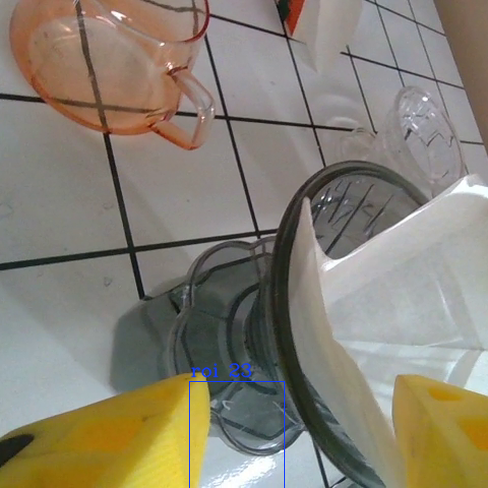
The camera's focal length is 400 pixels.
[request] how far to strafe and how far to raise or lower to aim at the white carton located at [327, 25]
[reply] Right by 2.8 cm, then up by 9.1 cm.
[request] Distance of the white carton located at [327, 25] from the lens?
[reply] 37.8 cm.
